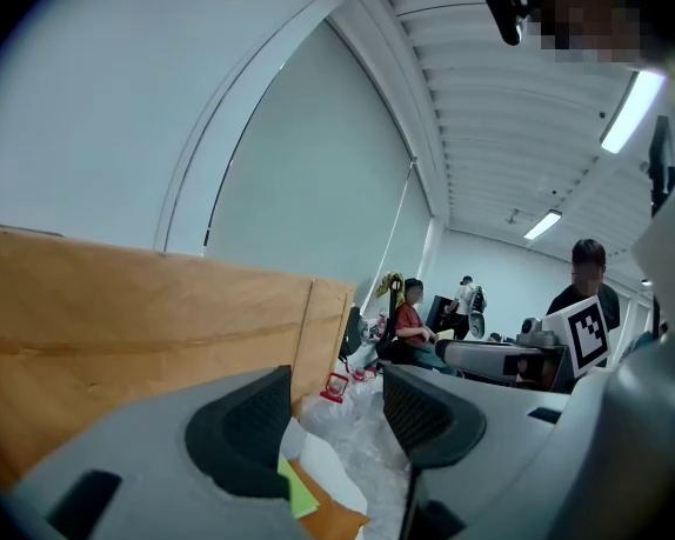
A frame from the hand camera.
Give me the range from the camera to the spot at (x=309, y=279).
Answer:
0.731 m
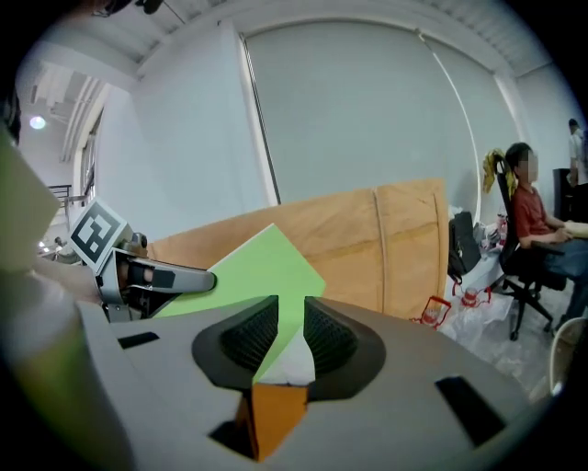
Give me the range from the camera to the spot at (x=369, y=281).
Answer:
0.535 m
